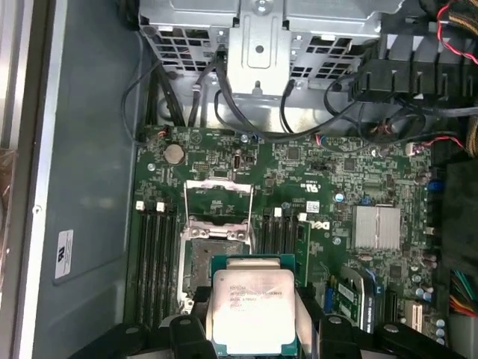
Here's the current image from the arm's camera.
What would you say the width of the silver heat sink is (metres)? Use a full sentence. Side to side, the width of the silver heat sink is about 0.047 metres.
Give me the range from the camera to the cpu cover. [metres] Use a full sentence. The camera sees the cpu cover at a depth of 0.304 metres.
